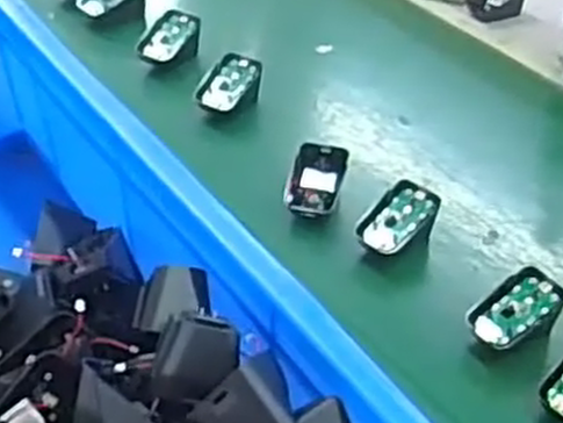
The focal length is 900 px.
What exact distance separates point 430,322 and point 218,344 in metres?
0.28

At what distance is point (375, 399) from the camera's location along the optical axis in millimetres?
413

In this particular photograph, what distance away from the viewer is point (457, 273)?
70.9 cm

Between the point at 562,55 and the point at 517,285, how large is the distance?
39.2 centimetres

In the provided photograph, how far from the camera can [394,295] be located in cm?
70.9

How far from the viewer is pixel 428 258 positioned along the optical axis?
2.397 feet

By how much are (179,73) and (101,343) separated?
0.47 metres

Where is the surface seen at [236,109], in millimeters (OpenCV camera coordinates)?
(-42, -98, 897)

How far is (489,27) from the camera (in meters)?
1.03

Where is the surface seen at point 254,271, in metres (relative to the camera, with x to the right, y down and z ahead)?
(-0.014, 0.033, 0.489)

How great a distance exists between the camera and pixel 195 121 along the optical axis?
901 millimetres

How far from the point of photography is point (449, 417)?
621 millimetres

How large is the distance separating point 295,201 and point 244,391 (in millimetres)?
359

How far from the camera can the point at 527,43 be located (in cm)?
99.1

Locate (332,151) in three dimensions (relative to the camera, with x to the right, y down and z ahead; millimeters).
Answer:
(45, -50, 766)

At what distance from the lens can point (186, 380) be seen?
443 mm
